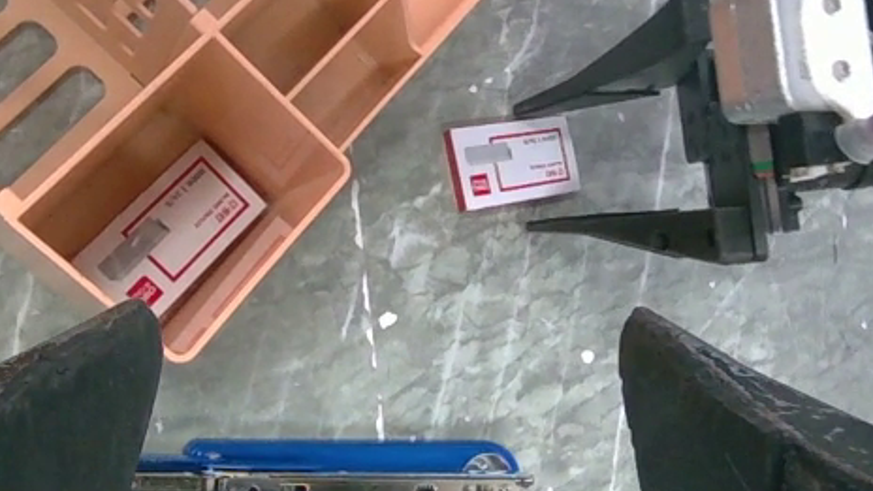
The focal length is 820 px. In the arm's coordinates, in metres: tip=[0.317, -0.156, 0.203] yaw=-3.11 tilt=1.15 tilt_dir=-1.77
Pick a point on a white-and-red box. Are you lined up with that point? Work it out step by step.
White-and-red box: pixel (168, 222)
Going straight down, the gripper lands at: (173, 349)
Gap right in the picture ≈ -0.010 m
Gap up in the picture ≈ 0.046 m
Picture right, in the arm's axes = (cos(yaw), sin(yaw)) = (cos(-3.11), sin(-3.11)) = (-1.000, -0.032)
Picture up, in the arm's axes = (-sin(yaw), cos(yaw)) = (0.032, -1.000)
Move = gap right * picture right + gap up * picture up = -0.010 * (-1.000, -0.032) + 0.046 * (0.032, -1.000) = (0.011, -0.046) m
New position = tip + move = (0.317, -0.156) + (0.011, -0.046) = (0.328, -0.202) m
Length of the move = sqrt(0.011^2 + (-0.046)^2) = 0.047 m
Lined up (within 0.02 m)? 0.047 >= 0.02, so no
